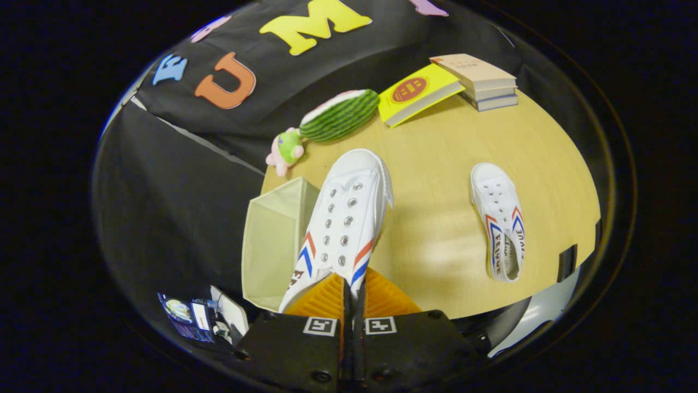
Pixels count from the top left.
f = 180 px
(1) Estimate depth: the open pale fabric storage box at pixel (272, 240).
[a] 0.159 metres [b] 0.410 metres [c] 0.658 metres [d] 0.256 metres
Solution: [b]
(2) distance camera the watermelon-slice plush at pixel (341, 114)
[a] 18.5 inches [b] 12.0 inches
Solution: [a]
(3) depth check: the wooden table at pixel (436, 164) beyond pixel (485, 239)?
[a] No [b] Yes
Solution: [b]
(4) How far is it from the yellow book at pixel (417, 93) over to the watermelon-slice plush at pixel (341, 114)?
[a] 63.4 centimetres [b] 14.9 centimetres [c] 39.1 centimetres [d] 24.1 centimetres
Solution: [d]
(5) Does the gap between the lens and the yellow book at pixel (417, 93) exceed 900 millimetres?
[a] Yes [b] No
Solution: [b]
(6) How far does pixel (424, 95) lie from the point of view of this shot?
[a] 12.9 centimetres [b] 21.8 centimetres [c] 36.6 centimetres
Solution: [c]
